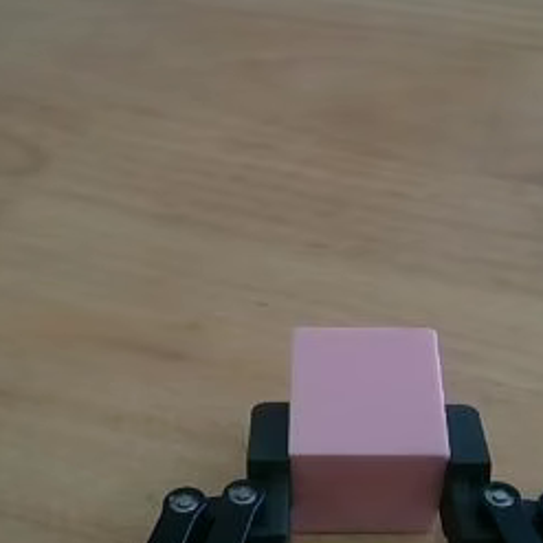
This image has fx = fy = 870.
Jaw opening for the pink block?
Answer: 0.028m
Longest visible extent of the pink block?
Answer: 0.040m
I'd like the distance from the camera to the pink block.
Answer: 0.158m
